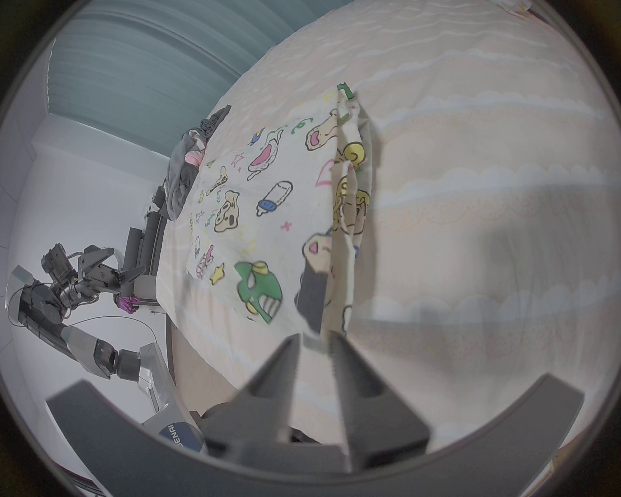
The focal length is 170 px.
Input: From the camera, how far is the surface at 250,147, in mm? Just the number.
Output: 182
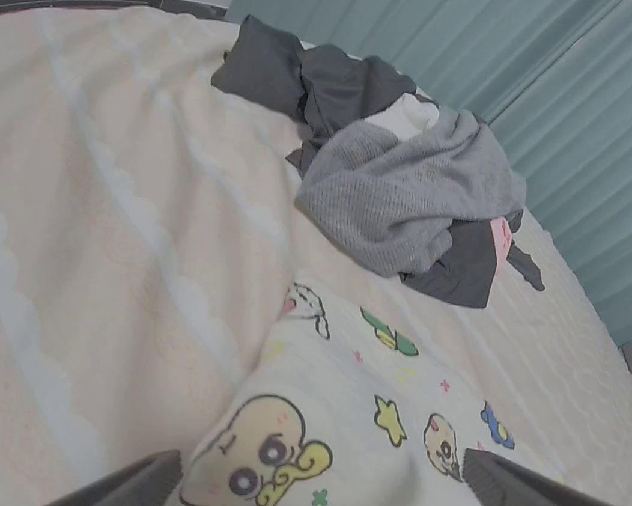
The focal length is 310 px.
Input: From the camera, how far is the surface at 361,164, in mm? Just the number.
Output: 254
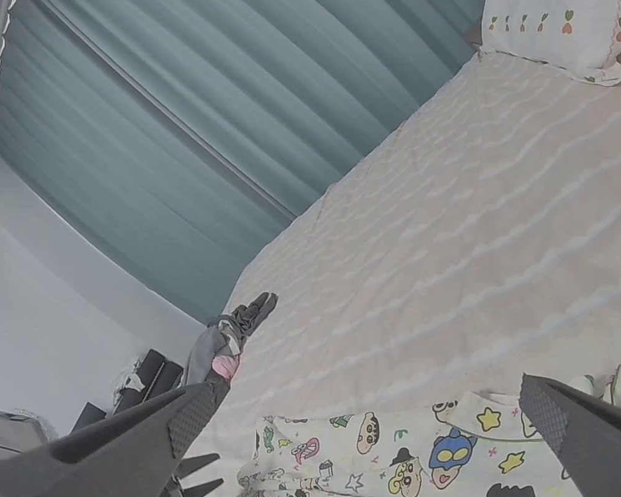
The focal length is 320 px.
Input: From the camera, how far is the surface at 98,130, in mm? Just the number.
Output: 1887
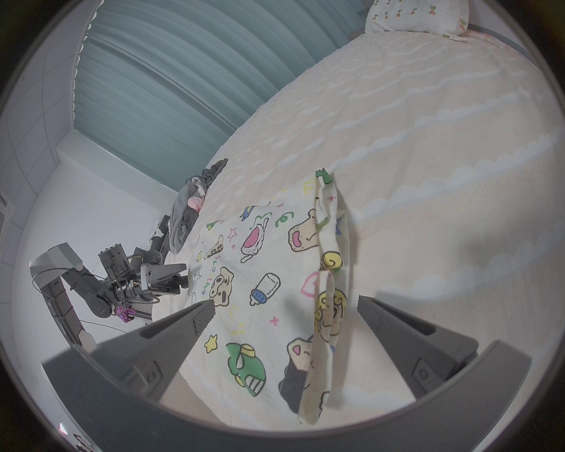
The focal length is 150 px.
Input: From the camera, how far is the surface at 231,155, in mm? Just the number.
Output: 699
